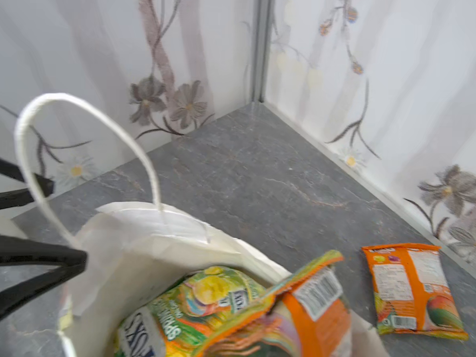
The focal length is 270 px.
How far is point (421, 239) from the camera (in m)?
0.52
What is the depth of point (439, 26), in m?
0.40
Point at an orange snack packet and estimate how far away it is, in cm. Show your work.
Location: (411, 292)
Endpoints: (375, 301), (448, 286)
Size in the image = sqrt((448 - 375)**2 + (301 - 286)**2) = 75 px
Real size ~ 12.1 cm
Distance from the camera = focal length * real size / size in the image = 270 * 12.1 / 75 = 43.6 cm
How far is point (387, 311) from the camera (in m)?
0.42
